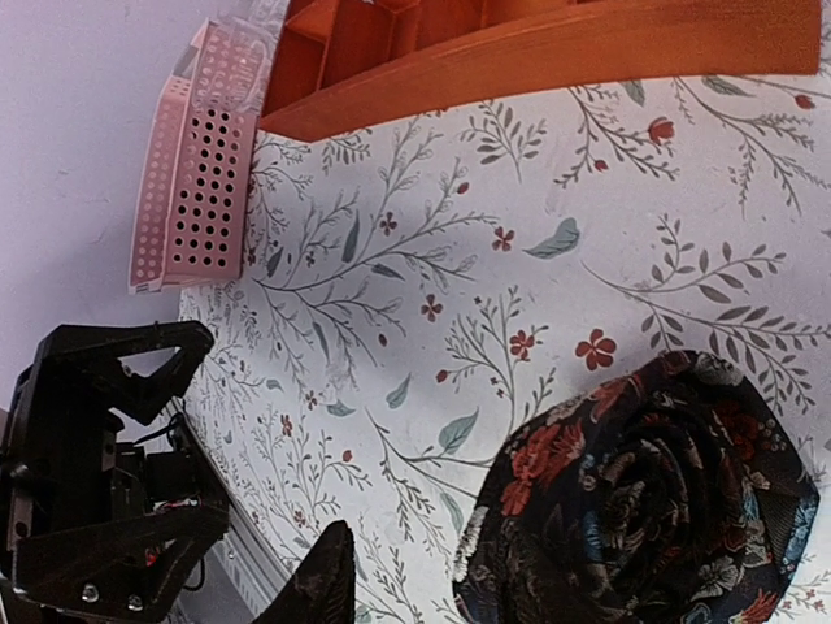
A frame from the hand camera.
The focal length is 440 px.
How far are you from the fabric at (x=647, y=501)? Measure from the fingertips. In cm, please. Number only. 7.7
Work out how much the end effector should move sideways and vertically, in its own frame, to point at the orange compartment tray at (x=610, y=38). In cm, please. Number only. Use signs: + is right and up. 7.0, 12.1
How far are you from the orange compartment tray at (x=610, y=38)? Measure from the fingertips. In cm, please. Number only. 17.1
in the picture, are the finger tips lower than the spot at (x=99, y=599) no
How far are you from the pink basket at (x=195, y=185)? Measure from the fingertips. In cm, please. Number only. 38.8
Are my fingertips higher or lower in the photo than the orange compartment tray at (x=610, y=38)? lower
